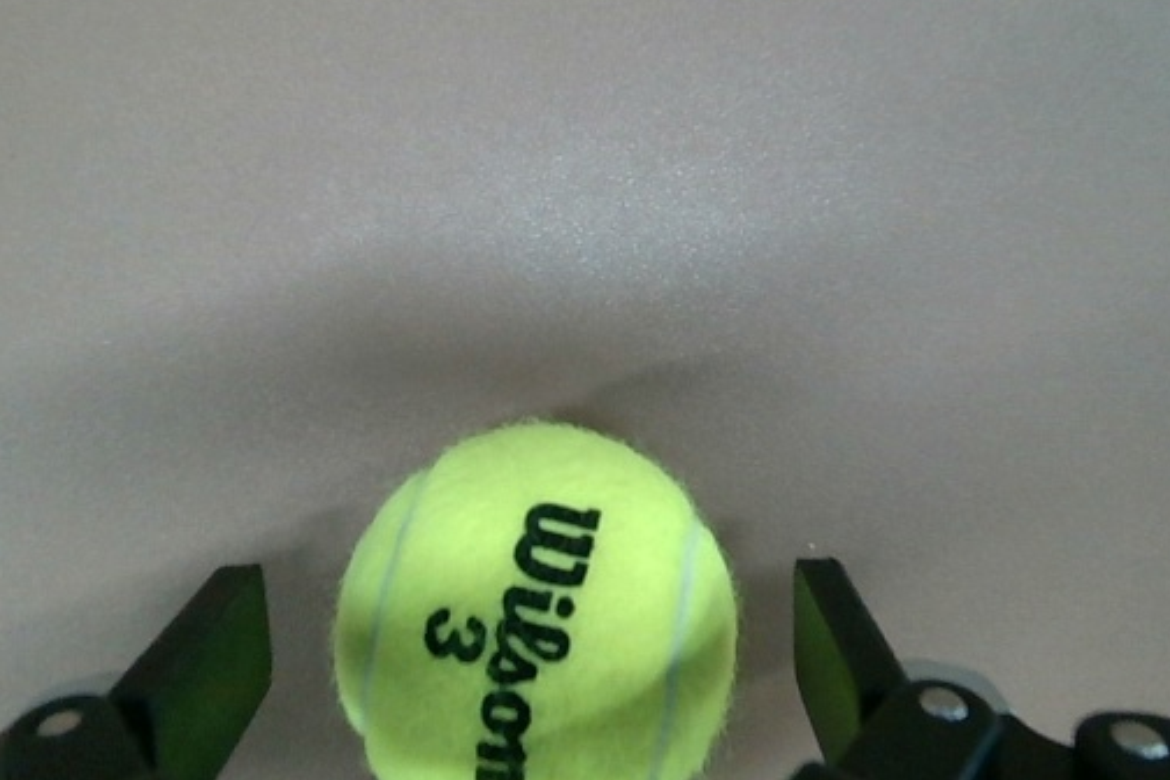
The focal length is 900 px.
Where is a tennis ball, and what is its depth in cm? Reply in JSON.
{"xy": [537, 611], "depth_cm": 13.3}
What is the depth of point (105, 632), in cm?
18.6
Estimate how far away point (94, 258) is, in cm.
19.0
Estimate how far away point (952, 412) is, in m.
0.197
